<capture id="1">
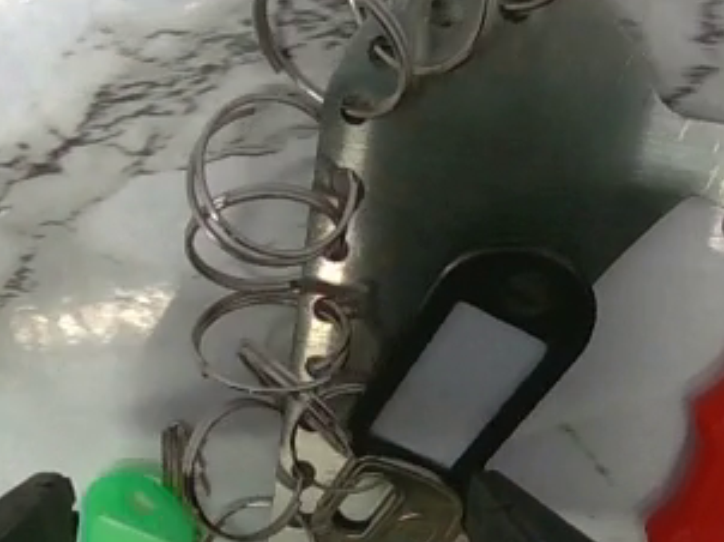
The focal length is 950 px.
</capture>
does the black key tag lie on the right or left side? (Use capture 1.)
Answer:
right
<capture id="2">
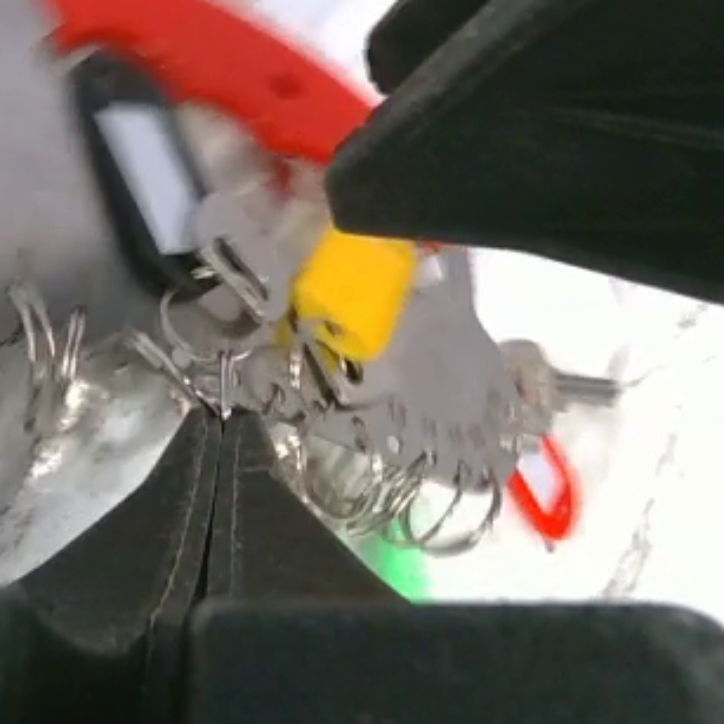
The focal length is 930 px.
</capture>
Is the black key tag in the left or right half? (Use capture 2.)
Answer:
left
